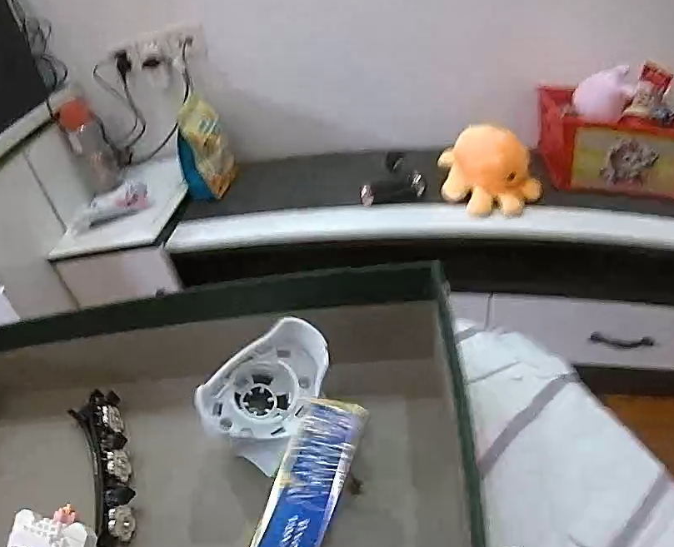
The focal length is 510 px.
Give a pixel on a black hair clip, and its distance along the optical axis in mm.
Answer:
[109,471], 203 mm

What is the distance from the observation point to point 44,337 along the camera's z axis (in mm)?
242

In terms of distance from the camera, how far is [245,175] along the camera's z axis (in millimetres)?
1208

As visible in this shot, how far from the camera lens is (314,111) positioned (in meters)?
1.184

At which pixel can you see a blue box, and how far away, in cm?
(301, 512), 14.6 cm

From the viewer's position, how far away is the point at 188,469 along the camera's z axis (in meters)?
0.212

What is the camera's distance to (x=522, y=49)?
1021 millimetres

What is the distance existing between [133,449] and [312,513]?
12.2 centimetres

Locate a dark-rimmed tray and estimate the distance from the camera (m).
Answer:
(463, 438), 0.157 m

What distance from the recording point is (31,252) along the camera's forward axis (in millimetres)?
994

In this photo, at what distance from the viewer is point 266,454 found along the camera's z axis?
0.187 metres

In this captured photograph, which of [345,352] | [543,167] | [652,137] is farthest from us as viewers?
[543,167]

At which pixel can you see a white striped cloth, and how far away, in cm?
[586,505], 17.4 cm

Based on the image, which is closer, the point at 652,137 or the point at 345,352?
the point at 345,352

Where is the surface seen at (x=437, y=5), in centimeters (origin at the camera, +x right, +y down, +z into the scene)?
(23.1, -59.4, 99.6)

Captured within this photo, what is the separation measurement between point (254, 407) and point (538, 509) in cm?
12.0

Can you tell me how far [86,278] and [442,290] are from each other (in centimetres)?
105.8

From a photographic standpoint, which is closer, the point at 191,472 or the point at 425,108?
the point at 191,472

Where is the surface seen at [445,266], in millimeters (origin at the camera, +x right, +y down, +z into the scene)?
(201, -18, 948)

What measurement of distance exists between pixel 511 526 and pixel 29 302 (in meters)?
1.094

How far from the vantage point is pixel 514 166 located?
2.969ft
